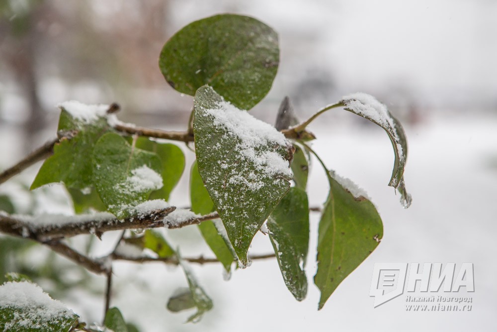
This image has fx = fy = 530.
Question: Tell me the distance from the viewpoint to the green leaf at <239, 165>.
A: 14.9 cm
B: 3.6 cm
C: 1.8 cm
D: 7.3 cm
Answer: A

Question: What distance is there between the thin twig at <155, 133> and the green leaf at <239, 165>?
A: 7.3 cm
B: 3.4 cm
C: 15.7 cm
D: 1.6 cm
Answer: A

Question: Measure the curled leaf at <391, 128> to pixel <356, 197>, straight line.
A: 5.9 cm
B: 10.7 cm
C: 19.6 cm
D: 3.2 cm
Answer: D

